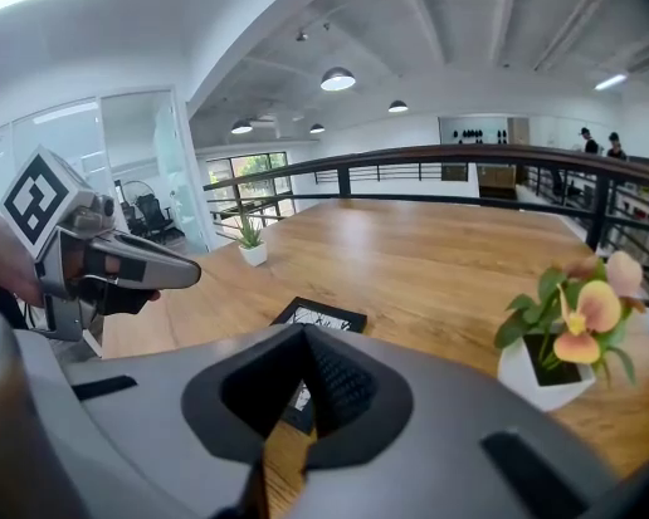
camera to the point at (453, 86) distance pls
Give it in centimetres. 311.9 centimetres
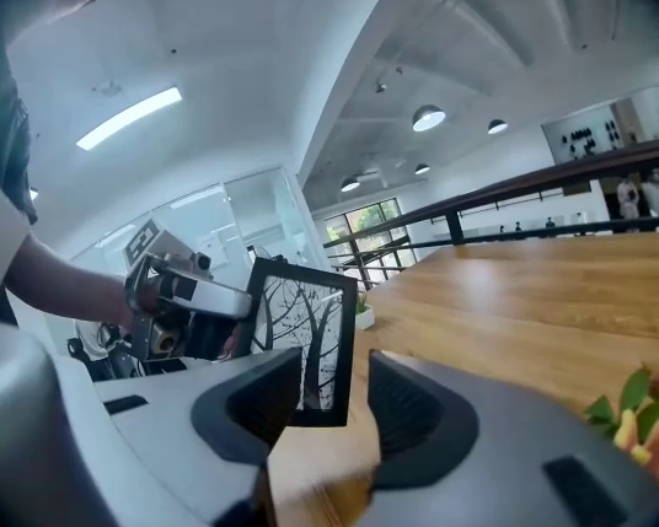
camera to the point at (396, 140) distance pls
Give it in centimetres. 428.6 centimetres
